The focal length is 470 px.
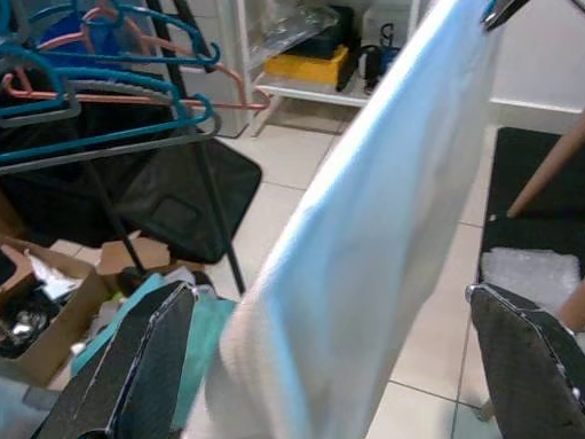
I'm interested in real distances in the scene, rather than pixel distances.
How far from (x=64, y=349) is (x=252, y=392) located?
1.046 meters

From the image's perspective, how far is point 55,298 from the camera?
1026mm

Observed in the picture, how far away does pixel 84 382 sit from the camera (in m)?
0.074

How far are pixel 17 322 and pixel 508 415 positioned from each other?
3.682ft

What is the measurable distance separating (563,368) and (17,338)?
1.115m

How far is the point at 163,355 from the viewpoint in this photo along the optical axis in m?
0.086

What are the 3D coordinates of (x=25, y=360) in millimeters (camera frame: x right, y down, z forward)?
(-525, 278, 916)

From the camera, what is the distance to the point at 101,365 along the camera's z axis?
0.252 feet

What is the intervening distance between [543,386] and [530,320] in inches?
0.51

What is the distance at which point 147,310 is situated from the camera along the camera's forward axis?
0.092 meters

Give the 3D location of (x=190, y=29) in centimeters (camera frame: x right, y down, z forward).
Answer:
(-10.4, -19.6, 48.8)

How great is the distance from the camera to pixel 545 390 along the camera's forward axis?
0.076 metres

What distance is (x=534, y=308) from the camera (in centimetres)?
9.1

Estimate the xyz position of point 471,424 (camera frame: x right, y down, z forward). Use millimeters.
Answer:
(356, 408, 903)

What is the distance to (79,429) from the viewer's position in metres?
0.065

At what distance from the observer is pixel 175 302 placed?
3.84 inches

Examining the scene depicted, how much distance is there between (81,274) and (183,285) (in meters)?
1.052

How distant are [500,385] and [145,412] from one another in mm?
69
